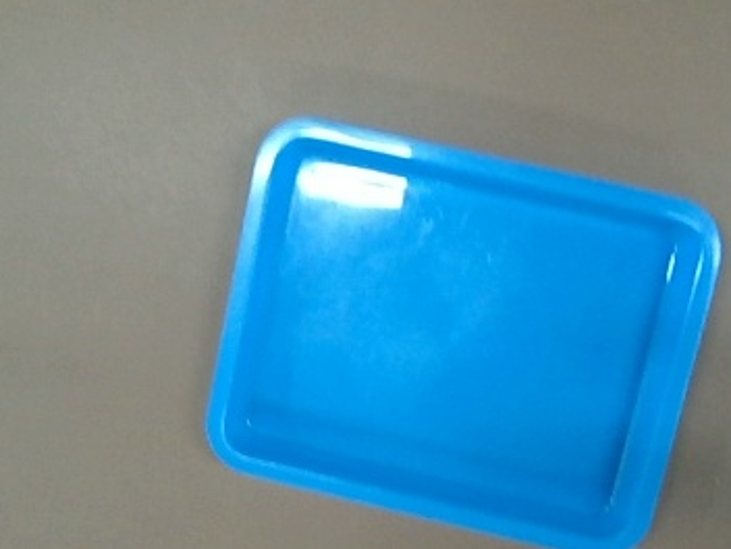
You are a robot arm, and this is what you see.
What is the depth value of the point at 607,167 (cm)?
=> 58.1
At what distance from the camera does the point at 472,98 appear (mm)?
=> 590
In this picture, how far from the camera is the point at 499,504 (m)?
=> 0.589
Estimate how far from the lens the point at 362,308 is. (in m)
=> 0.607
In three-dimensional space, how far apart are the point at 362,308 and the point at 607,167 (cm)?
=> 20.7
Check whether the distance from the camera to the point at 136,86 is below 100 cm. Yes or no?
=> yes
